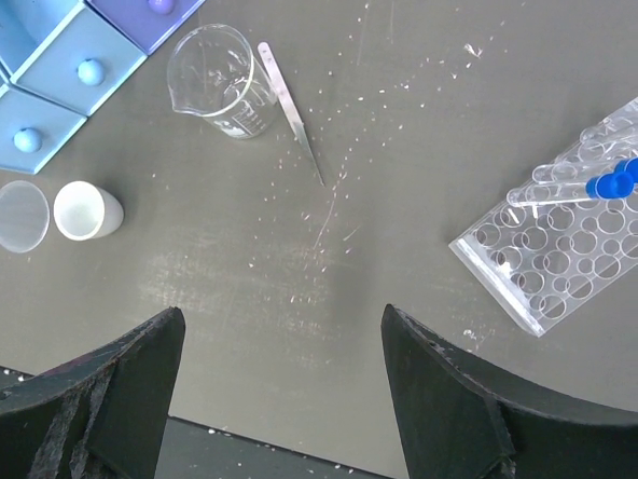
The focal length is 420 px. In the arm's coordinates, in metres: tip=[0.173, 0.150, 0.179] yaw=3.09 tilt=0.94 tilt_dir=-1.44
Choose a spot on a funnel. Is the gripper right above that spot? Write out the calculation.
Funnel: pixel (11, 215)
Where the gripper would land: (340, 297)
Offset right in the picture ≈ -0.298 m
Offset up in the picture ≈ 0.069 m
Picture right, in the arm's axes = (cos(yaw), sin(yaw)) = (cos(3.09), sin(3.09)) = (-0.999, 0.052)
Picture up, in the arm's axes = (-sin(yaw), cos(yaw)) = (-0.052, -0.999)
Move = offset right × picture right + offset up × picture up = -0.298 × (-0.999, 0.052) + 0.069 × (-0.052, -0.999) = (0.294, -0.084) m
Goal = tip + move = (0.173, 0.150) + (0.294, -0.084) = (0.467, 0.066) m
Distance to move = √(0.294² + (-0.084)²) = 0.306 m
Lined up (within 0.02 m)? 0.306 ≥ 0.02, so no
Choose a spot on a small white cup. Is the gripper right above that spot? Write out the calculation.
Small white cup: pixel (88, 213)
Where the gripper would land: (340, 297)
Offset right in the picture ≈ -0.188 m
Offset up in the picture ≈ 0.062 m
Picture right, in the arm's axes = (cos(yaw), sin(yaw)) = (cos(3.09), sin(3.09)) = (-0.999, 0.052)
Picture up, in the arm's axes = (-sin(yaw), cos(yaw)) = (-0.052, -0.999)
Move = offset right × picture right + offset up × picture up = -0.188 × (-0.999, 0.052) + 0.062 × (-0.052, -0.999) = (0.185, -0.072) m
Goal = tip + move = (0.173, 0.150) + (0.185, -0.072) = (0.358, 0.078) m
Distance to move = √(0.185² + (-0.072)²) = 0.199 m
Lined up (within 0.02 m)? 0.199 ≥ 0.02, so no
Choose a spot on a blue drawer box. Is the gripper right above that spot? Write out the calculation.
Blue drawer box: pixel (57, 50)
Where the gripper would land: (340, 297)
Offset right in the picture ≈ -0.185 m
Offset up in the picture ≈ 0.169 m
Picture right, in the arm's axes = (cos(yaw), sin(yaw)) = (cos(3.09), sin(3.09)) = (-0.999, 0.052)
Picture up, in the arm's axes = (-sin(yaw), cos(yaw)) = (-0.052, -0.999)
Move = offset right × picture right + offset up × picture up = -0.185 × (-0.999, 0.052) + 0.169 × (-0.052, -0.999) = (0.176, -0.178) m
Goal = tip + move = (0.173, 0.150) + (0.176, -0.178) = (0.349, -0.028) m
Distance to move = √(0.176² + (-0.178)²) = 0.250 m
Lined up (within 0.02 m)? 0.250 ≥ 0.02, so no
